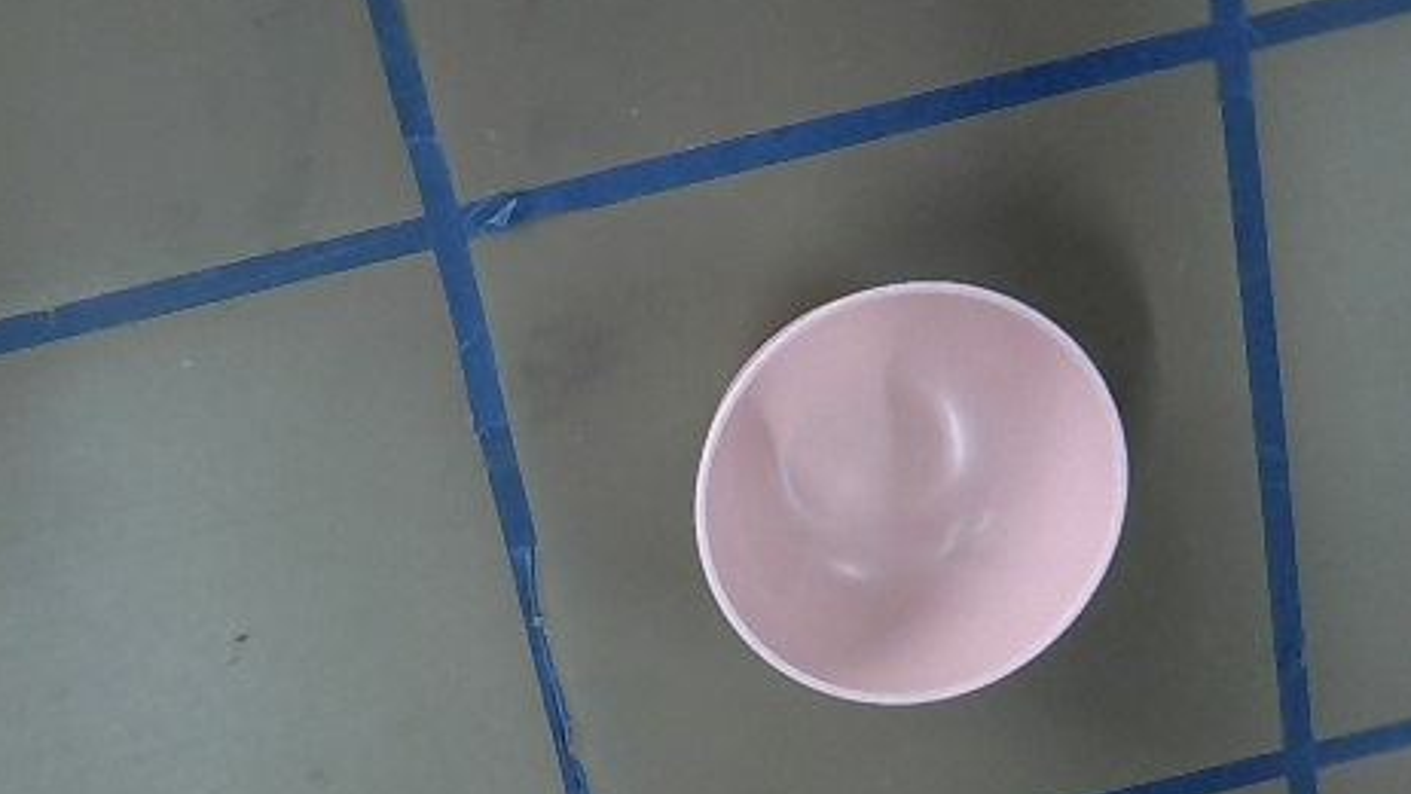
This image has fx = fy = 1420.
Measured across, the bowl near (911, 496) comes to 11.8 cm.
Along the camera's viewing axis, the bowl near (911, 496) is 43.8 cm out.
